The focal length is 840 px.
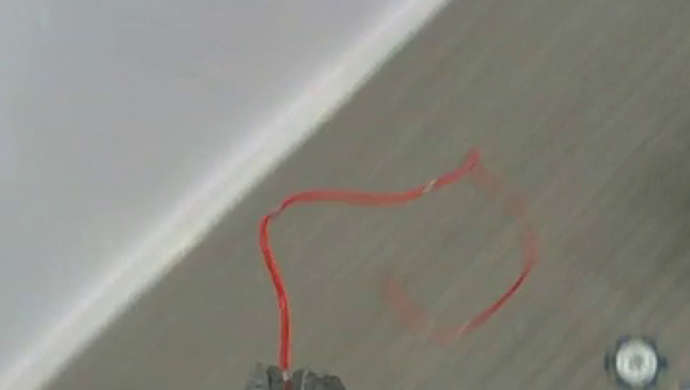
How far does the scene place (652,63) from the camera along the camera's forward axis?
2.339 ft

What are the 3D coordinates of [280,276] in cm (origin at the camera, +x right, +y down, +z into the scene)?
(-5.4, 6.8, 68.9)

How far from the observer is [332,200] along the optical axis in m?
0.717

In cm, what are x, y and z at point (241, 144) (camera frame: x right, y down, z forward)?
(-9.3, -4.4, 75.4)

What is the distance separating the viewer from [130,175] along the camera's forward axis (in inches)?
27.10

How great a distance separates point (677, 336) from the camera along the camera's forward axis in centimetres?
58.4

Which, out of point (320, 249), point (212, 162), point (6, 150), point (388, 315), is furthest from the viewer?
point (212, 162)

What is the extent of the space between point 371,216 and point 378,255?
0.038 m

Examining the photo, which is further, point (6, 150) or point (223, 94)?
point (223, 94)

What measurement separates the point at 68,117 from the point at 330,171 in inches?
8.91

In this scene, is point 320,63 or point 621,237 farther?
point 320,63

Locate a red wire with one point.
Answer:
[278,280]

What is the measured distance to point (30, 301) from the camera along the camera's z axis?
0.679 m

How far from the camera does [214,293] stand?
69.5 centimetres

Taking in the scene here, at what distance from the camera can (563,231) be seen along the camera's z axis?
25.52 inches

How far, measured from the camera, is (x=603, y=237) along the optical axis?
637mm

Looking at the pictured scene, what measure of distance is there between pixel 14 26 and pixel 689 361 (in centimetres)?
50.6

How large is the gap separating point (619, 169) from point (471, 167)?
0.376ft
